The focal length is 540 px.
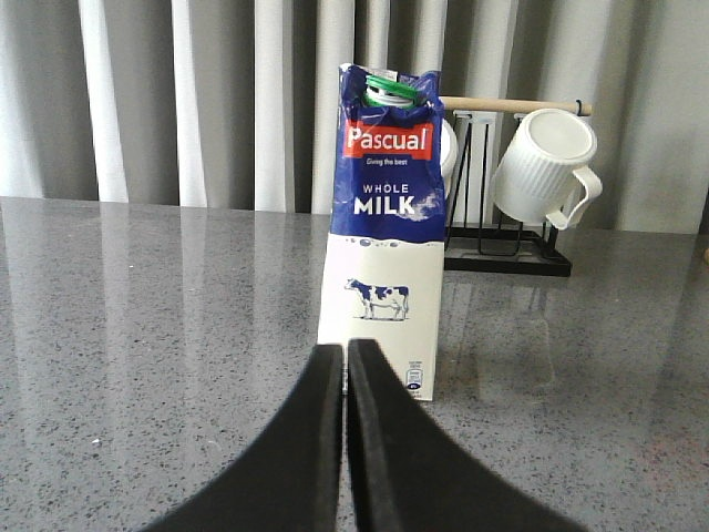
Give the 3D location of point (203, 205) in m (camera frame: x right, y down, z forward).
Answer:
(-0.214, -0.051, 0.770)

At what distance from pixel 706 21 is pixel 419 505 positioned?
832 mm

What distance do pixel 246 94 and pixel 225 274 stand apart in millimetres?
327

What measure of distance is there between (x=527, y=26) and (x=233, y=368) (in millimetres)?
610

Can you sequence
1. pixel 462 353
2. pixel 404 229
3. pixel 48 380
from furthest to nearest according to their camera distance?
1. pixel 462 353
2. pixel 48 380
3. pixel 404 229

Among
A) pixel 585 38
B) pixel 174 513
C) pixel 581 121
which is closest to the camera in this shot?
pixel 174 513

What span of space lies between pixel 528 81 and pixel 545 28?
0.07 m

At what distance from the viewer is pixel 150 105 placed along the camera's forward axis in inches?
29.66

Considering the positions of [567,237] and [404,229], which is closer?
[404,229]

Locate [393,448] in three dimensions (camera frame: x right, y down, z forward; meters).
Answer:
(0.005, 0.028, 0.073)

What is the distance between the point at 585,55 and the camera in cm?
70.2

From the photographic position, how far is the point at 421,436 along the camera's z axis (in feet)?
0.25

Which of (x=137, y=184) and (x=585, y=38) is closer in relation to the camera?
(x=585, y=38)

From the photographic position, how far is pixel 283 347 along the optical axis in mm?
400

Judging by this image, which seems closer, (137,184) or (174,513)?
(174,513)

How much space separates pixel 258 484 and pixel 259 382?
29.8cm

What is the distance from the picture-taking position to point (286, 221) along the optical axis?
731 millimetres

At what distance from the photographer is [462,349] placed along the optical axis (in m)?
0.41

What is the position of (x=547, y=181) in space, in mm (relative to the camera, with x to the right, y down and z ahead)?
(189, -59, 535)

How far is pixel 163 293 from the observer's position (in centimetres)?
48.2

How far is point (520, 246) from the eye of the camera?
0.66 m

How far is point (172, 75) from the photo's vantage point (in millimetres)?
762

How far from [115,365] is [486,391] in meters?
0.25
